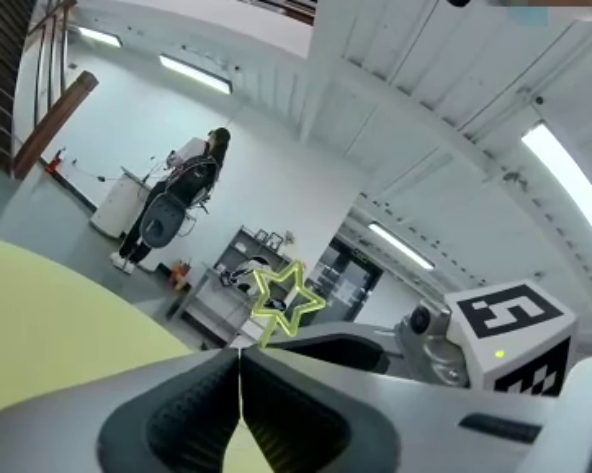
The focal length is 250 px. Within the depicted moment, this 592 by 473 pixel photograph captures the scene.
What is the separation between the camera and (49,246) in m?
1.13

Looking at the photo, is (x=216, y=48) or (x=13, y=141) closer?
(x=13, y=141)

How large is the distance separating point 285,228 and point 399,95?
179.8cm

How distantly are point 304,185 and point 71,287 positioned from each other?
2.87 metres

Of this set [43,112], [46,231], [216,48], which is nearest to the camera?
[46,231]

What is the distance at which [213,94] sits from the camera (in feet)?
10.18

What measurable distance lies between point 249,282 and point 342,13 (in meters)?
2.37

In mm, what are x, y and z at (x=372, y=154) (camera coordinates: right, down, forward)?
(934, -967, 2936)

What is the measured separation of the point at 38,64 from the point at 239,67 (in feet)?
8.27

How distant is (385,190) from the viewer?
3444 millimetres

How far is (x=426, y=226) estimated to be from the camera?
3.60m

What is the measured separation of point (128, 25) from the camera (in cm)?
244.8

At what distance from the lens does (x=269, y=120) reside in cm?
313.4

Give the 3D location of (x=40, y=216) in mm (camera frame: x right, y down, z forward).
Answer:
(-1995, -149, 1306)

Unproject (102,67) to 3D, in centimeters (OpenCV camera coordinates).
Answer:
(-316.7, -296.9, 288.7)

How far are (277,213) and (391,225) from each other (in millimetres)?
1981

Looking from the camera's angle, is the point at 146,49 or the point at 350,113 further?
the point at 146,49

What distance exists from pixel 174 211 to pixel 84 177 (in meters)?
2.31

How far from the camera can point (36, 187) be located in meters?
1.69

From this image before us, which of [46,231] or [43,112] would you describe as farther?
[43,112]

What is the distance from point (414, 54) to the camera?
160.0 centimetres

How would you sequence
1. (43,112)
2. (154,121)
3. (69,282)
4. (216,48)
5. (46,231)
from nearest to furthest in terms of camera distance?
(69,282), (46,231), (43,112), (216,48), (154,121)

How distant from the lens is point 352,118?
2.58 meters
